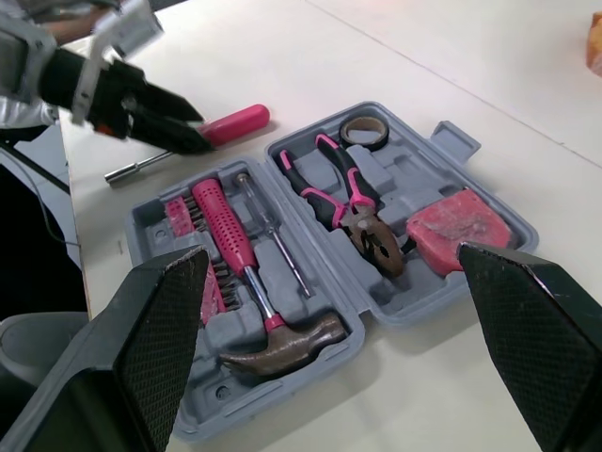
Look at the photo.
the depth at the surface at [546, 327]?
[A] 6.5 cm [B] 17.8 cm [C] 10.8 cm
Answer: A
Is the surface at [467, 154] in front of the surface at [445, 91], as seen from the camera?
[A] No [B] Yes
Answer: B
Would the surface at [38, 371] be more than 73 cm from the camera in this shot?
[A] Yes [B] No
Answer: B
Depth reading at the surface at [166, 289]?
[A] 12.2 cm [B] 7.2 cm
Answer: B
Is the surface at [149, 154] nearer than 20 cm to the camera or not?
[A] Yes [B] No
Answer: B
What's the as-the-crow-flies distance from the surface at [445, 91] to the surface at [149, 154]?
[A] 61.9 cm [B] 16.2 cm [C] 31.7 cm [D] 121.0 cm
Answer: C
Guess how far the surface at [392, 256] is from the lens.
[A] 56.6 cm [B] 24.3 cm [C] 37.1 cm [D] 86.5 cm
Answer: B
